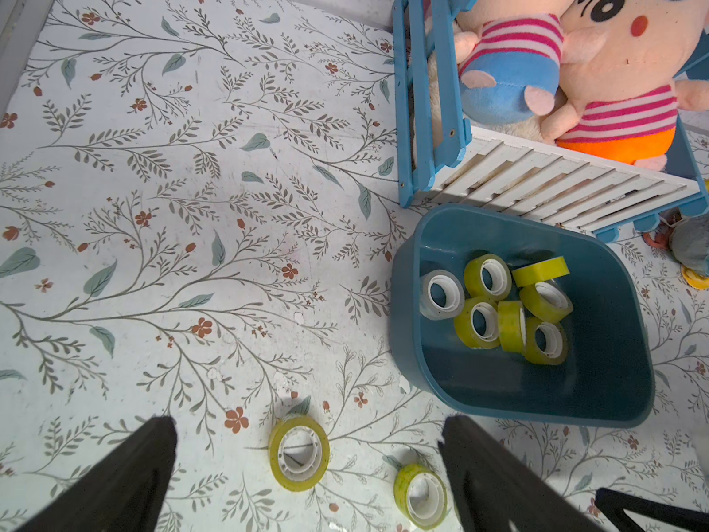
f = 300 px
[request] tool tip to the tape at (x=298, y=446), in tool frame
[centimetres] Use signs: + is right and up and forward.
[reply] -1.6, -15.0, +9.4
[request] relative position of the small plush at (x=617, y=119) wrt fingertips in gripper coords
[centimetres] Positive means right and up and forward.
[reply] +30.0, +7.4, +26.3
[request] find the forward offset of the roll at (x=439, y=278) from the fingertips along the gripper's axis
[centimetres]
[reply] 20.5
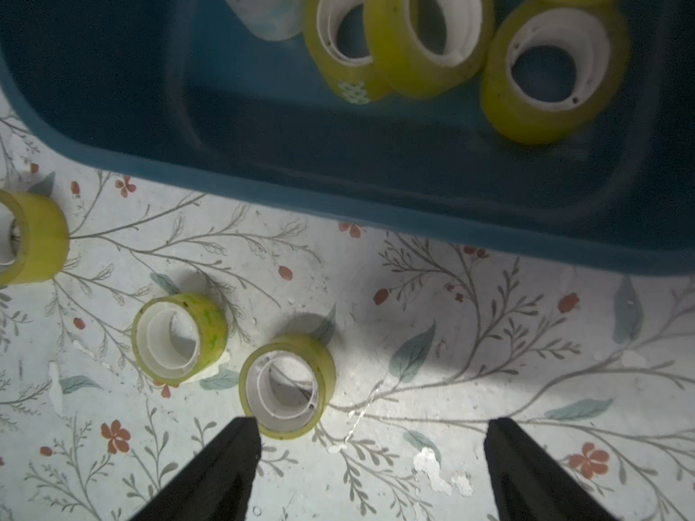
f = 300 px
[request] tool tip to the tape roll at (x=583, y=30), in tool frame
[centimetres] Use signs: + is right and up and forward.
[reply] +7.8, +11.0, +7.5
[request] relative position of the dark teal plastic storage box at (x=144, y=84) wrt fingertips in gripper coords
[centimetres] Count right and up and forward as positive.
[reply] -10.6, +9.5, +9.7
